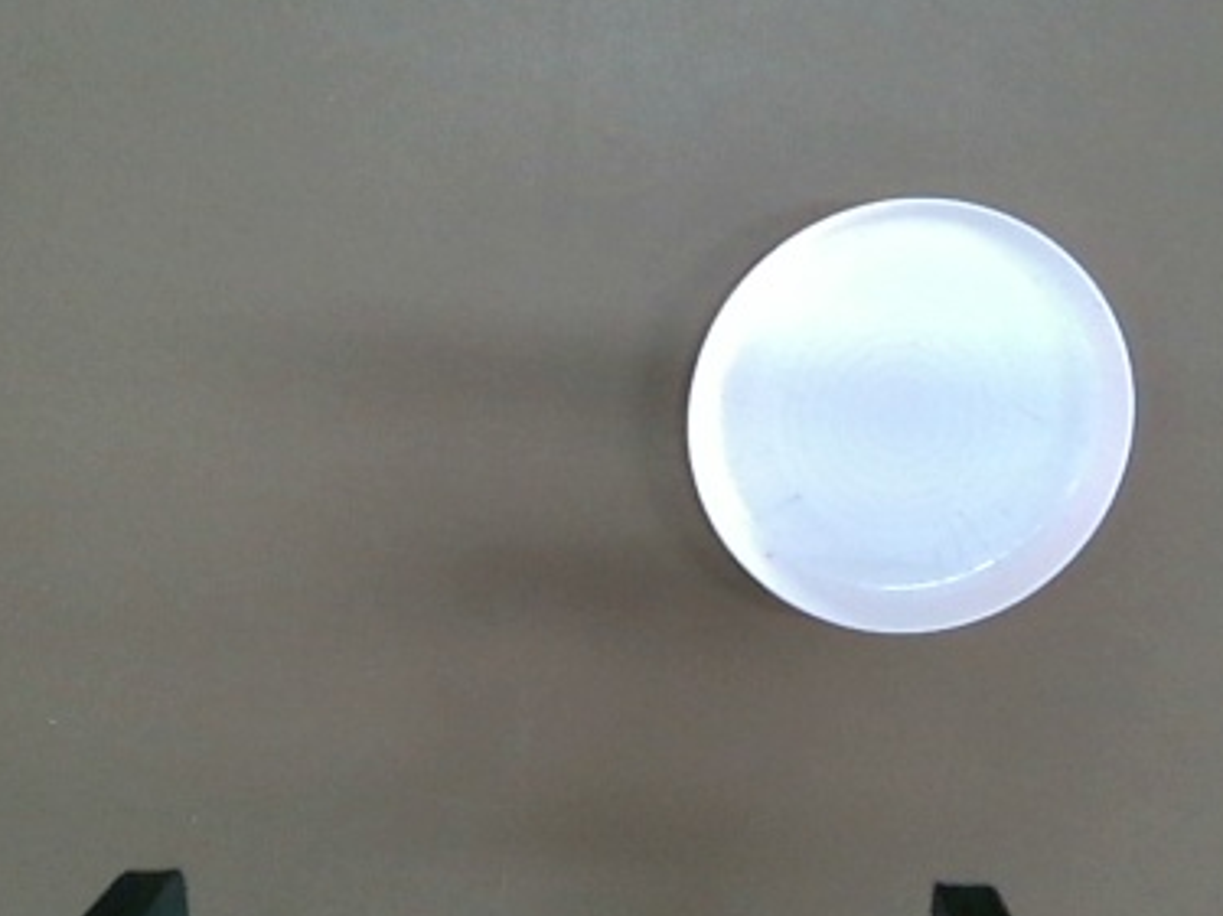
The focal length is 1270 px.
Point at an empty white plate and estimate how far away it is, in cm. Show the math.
Location: (908, 415)
Edge pixels: (686, 417), (1133, 417)
Size in the image = 1133 − 686 = 447 px
True size ≈ 18.7 cm
Distance from the camera = focal length × true size ÷ size in the image = 1270 × 18.7 ÷ 447 = 53.1 cm
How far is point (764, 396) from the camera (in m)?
0.53
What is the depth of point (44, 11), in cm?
50.6
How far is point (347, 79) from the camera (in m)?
0.51
